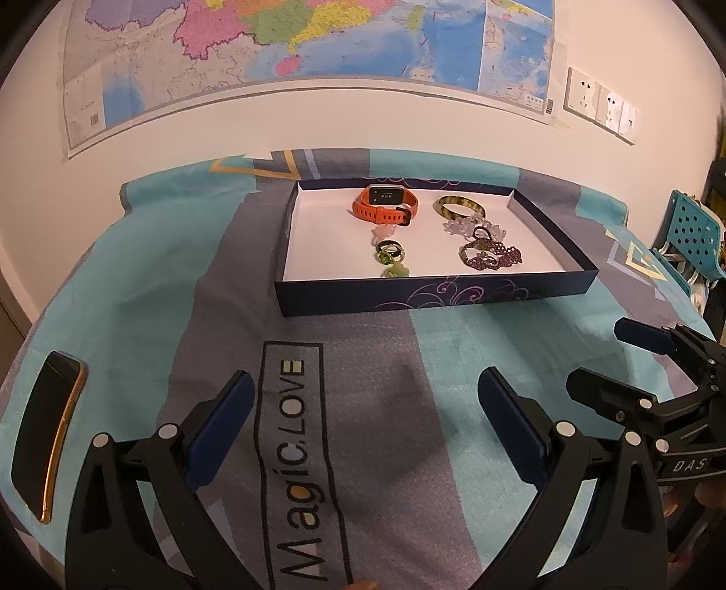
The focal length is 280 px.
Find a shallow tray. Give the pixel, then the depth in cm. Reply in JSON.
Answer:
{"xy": [436, 300], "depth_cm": 19.8}

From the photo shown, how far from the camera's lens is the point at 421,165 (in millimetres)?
376

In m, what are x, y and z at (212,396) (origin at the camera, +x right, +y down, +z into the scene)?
(-0.091, 0.062, 0.140)

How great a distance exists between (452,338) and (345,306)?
0.254 feet

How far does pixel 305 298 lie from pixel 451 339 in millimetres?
103

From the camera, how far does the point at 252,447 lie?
0.122 meters

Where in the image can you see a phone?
(48, 431)

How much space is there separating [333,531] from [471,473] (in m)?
0.076

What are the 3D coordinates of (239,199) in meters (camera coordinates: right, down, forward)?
(-0.166, -0.124, 0.329)

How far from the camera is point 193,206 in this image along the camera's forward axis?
32.8cm

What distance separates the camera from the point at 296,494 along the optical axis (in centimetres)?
10.6

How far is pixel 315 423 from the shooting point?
0.450 ft

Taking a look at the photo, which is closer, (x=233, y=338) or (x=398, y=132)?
(x=233, y=338)

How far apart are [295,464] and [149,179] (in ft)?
1.550

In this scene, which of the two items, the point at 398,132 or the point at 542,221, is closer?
the point at 542,221

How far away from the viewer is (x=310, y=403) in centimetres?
14.6

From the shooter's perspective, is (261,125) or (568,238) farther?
(261,125)

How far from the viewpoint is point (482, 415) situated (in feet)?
0.468

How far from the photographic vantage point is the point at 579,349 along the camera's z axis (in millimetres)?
176
